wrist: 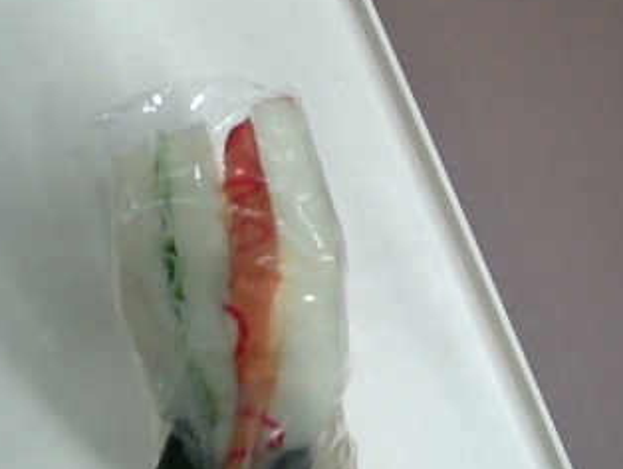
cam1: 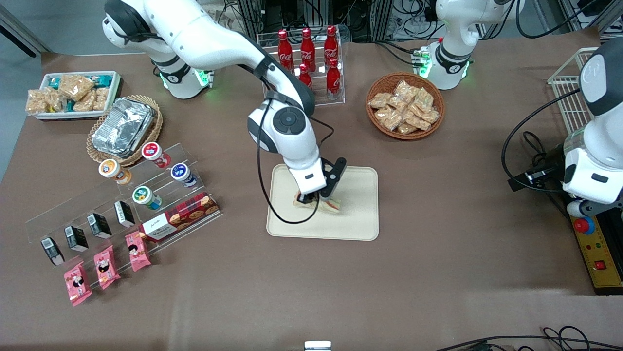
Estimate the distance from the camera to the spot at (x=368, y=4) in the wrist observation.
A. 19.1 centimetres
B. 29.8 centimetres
B. 29.8 centimetres
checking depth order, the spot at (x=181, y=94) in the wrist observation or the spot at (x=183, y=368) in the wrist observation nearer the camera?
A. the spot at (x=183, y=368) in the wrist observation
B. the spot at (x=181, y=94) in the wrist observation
A. the spot at (x=183, y=368) in the wrist observation
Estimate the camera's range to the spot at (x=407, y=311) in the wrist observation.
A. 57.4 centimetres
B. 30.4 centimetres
B. 30.4 centimetres
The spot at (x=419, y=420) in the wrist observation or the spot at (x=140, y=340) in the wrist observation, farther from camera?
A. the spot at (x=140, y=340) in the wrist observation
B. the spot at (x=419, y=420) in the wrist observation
B. the spot at (x=419, y=420) in the wrist observation
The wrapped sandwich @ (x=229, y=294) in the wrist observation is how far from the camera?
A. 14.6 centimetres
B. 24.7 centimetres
A. 14.6 centimetres
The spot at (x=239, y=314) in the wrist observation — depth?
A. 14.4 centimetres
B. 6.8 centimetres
A. 14.4 centimetres
